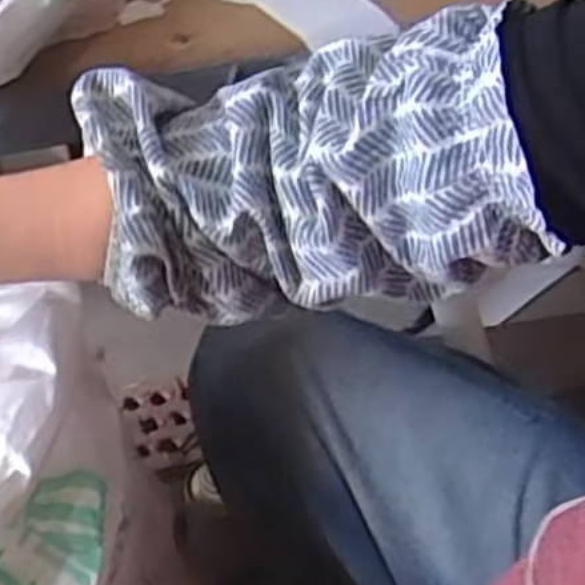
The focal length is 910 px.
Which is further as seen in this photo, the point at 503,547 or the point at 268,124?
the point at 503,547

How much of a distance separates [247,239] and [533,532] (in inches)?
9.58

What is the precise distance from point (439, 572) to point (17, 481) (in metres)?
0.241

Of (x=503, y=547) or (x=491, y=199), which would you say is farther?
(x=503, y=547)

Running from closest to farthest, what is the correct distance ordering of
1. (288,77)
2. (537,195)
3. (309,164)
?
(537,195)
(309,164)
(288,77)

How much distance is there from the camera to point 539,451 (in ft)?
1.752

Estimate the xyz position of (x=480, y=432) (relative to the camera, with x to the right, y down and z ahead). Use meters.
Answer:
(0.108, 0.081, 0.539)

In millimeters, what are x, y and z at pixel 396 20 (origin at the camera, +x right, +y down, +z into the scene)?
(67, -177, 598)

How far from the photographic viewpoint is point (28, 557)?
0.473m

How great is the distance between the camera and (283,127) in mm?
392

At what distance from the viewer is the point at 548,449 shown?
21.03 inches

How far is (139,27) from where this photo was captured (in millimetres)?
567

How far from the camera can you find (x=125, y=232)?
374 mm

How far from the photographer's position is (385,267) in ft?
1.338

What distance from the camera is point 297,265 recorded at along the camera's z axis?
40.1cm

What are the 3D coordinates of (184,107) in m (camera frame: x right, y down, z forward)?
(-0.052, -0.089, 0.435)

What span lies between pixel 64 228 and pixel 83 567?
184 millimetres

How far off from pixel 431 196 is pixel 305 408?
251mm

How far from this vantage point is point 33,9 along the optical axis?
49.5 cm

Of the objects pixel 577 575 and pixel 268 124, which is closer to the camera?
pixel 268 124

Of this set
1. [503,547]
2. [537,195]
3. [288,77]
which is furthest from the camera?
[503,547]

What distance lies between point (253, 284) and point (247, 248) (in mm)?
24

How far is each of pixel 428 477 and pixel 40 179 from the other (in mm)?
278
